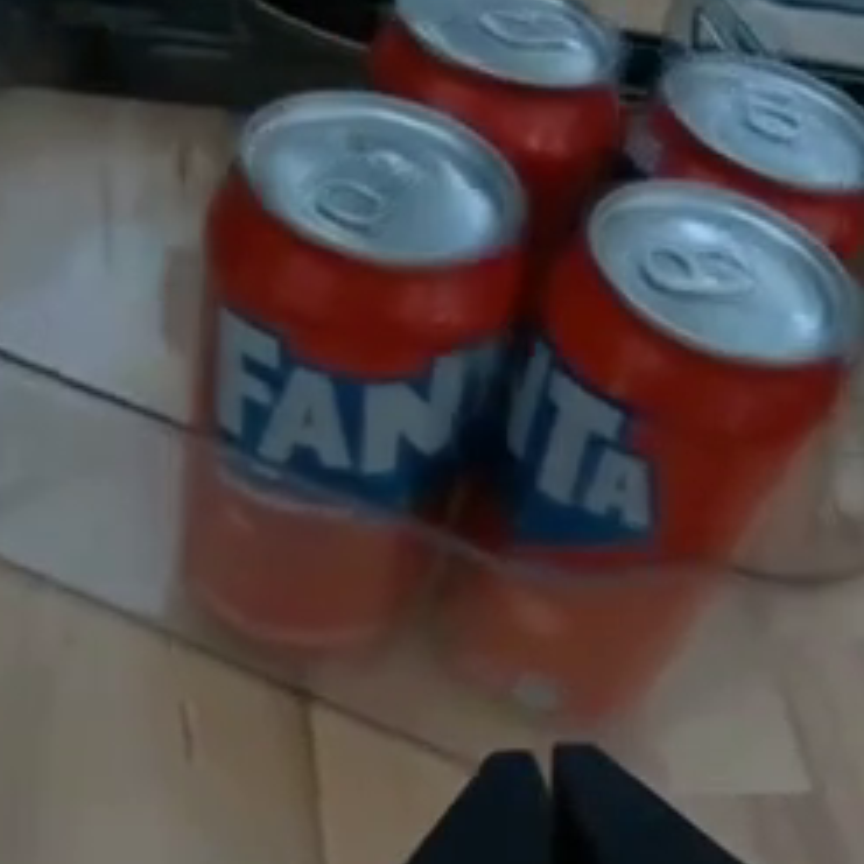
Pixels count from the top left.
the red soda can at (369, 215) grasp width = 0.060 m
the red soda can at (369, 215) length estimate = 0.129 m
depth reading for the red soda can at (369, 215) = 0.212 m
